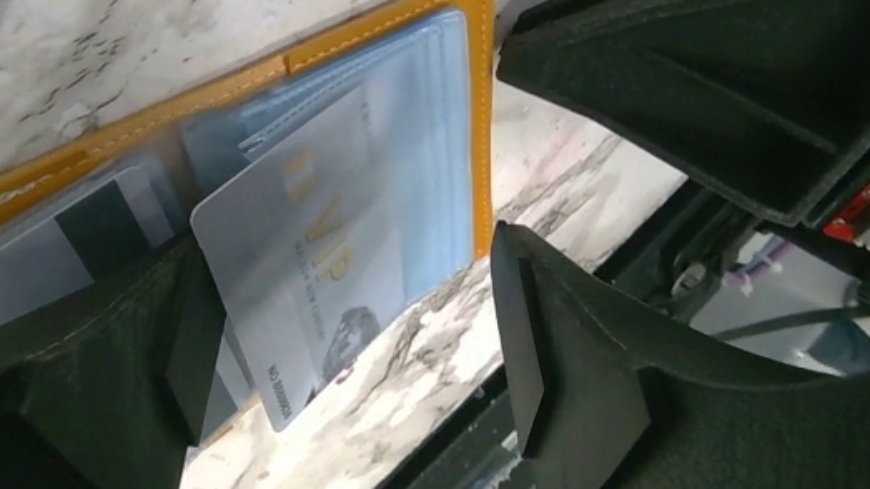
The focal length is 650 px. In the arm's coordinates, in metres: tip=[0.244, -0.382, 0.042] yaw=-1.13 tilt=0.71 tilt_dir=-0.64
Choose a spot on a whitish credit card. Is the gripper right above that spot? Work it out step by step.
Whitish credit card: at (310, 250)
Where the gripper would land: (330, 212)
Offset right in the image ≈ -0.008 m
Offset up in the image ≈ -0.007 m
Image right, in the arm's axes = (cos(yaw), sin(yaw)) = (cos(-1.13), sin(-1.13)) = (0.427, -0.904)
Image up, in the arm's axes = (-sin(yaw), cos(yaw)) = (0.904, 0.427)
Move = offset right · image right + offset up · image up = -0.008 · (0.427, -0.904) + (-0.007) · (0.904, 0.427) = (-0.010, 0.004) m
New position = tip + move = (0.244, -0.382) + (-0.010, 0.004) = (0.234, -0.378) m
Length of the move = √((-0.010)² + 0.004²) = 0.011 m
Lined up (within 0.02 m)? 0.011 < 0.02, so yes
